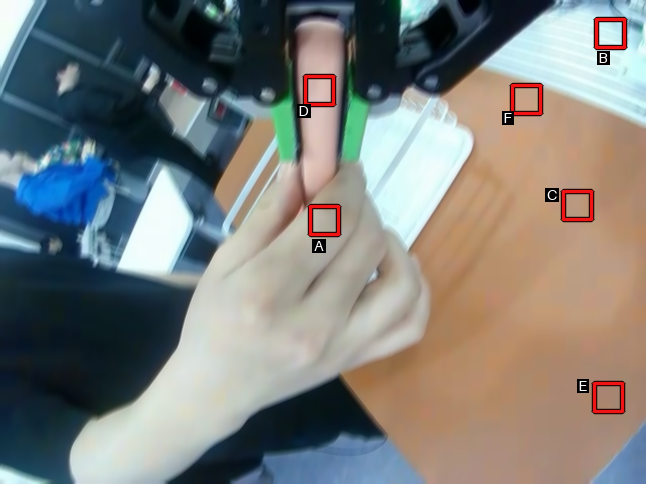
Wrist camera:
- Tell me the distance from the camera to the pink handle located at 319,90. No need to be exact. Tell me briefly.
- Depth: 12 centimeters.
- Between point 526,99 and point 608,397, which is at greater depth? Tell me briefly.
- Point 526,99 is the more distant one.
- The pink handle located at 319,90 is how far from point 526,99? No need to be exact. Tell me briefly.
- About 53 centimeters apart.
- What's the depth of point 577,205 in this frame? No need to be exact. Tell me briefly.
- The depth is 41 centimeters.
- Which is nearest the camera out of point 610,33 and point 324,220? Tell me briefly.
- Point 324,220 is closer to the camera.
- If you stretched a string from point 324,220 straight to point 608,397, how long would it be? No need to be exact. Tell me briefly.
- 42 centimeters
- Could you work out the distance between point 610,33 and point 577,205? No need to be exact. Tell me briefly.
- Somewhere around 41 centimeters.
